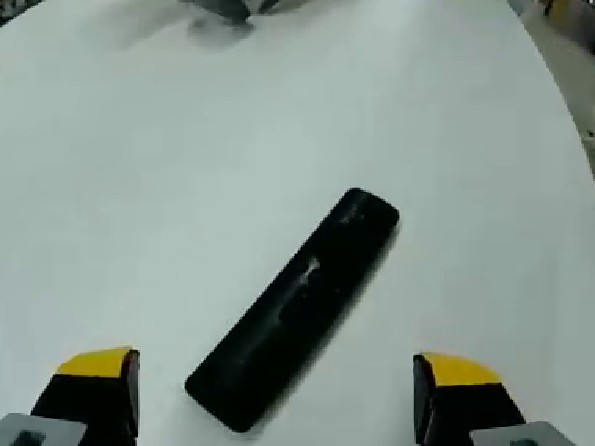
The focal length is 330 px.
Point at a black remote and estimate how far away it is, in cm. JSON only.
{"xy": [261, 354], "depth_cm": 13.6}
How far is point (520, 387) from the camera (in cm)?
12.7
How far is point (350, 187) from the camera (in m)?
0.217
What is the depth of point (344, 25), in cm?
38.9
